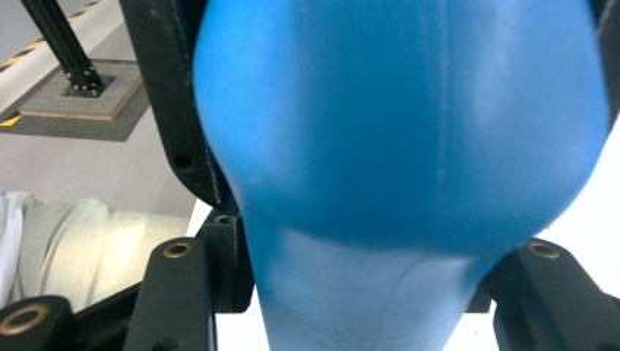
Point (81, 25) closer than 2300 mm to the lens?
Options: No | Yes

Yes

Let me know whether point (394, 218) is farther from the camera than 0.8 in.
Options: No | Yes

Yes

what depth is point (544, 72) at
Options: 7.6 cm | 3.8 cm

3.8 cm

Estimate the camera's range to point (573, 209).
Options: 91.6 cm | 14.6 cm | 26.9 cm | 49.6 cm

26.9 cm

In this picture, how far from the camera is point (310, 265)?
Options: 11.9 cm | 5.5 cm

5.5 cm

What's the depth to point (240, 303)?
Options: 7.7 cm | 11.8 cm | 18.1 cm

7.7 cm

